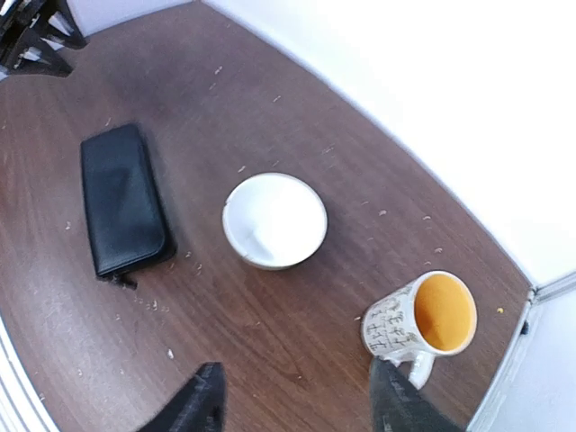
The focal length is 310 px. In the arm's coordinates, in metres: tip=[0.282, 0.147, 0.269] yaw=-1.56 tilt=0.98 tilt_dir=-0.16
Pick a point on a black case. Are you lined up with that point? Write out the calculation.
Black case: at (129, 233)
Where the gripper would land if lowered straight down: (242, 378)
Gap right in the picture ≈ -0.149 m
Gap up in the picture ≈ 0.153 m
Picture right, in the arm's axes = (cos(yaw), sin(yaw)) = (cos(-1.56), sin(-1.56)) = (0.011, -1.000)
Picture up, in the arm's axes = (-sin(yaw), cos(yaw)) = (1.000, 0.011)
Move = gap right · picture right + gap up · picture up = -0.149 · (0.011, -1.000) + 0.153 · (1.000, 0.011) = (0.151, 0.151) m
Goal = tip + move = (0.282, 0.147) + (0.151, 0.151) = (0.433, 0.298) m
Distance to move = √(0.151² + 0.151²) = 0.214 m
Lined up (within 0.02 m)? 0.214 ≥ 0.02, so no
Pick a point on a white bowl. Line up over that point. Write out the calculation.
White bowl: at (274, 220)
Where the gripper would land if lowered straight down: (242, 378)
Gap right in the picture ≈ 0.031 m
Gap up in the picture ≈ 0.200 m
Picture right, in the arm's axes = (cos(yaw), sin(yaw)) = (cos(-1.56), sin(-1.56)) = (0.011, -1.000)
Picture up, in the arm's axes = (-sin(yaw), cos(yaw)) = (1.000, 0.011)
Move = gap right · picture right + gap up · picture up = 0.031 · (0.011, -1.000) + 0.200 · (1.000, 0.011) = (0.200, -0.029) m
Goal = tip + move = (0.282, 0.147) + (0.200, -0.029) = (0.482, 0.118) m
Distance to move = √(0.200² + (-0.029)²) = 0.202 m
Lined up before moving (within 0.02 m)? 0.202 ≥ 0.02, so no
